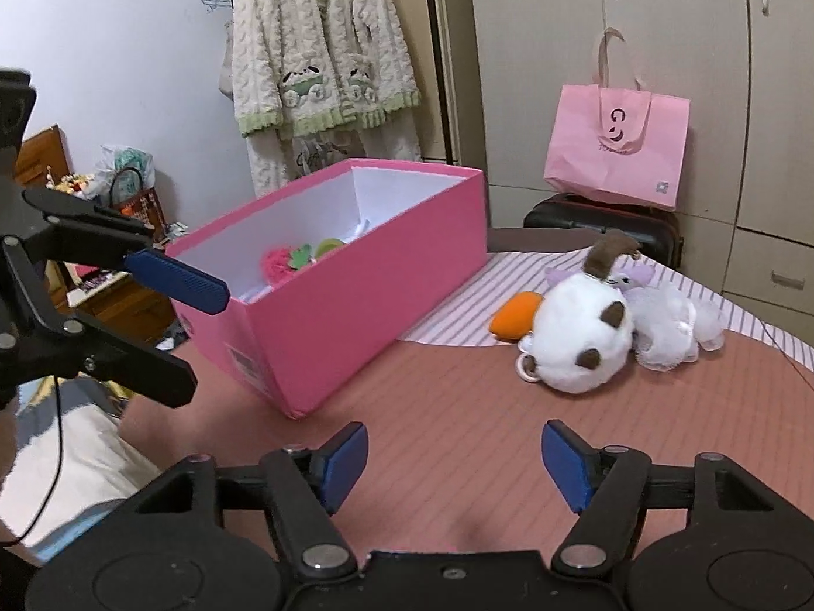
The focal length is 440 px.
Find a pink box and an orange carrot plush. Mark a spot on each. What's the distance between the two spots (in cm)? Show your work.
Pink box: pixel (354, 316), depth ~ 33.0 cm
Orange carrot plush: pixel (514, 313), depth ~ 35.7 cm
Offset across the image ~ 12.7 cm
Depth offset = 35.7 - 33.0 = 2.7 cm
Distance = sqrt(offset across the image**2 + depth offset**2) = sqrt(12.7**2 + 2.7**2) = 13.0 cm
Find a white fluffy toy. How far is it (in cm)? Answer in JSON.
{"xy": [579, 333], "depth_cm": 27.7}
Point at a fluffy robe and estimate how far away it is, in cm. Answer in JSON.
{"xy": [318, 52], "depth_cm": 96.7}
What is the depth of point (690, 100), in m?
0.795
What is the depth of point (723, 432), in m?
0.268
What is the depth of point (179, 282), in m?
0.180
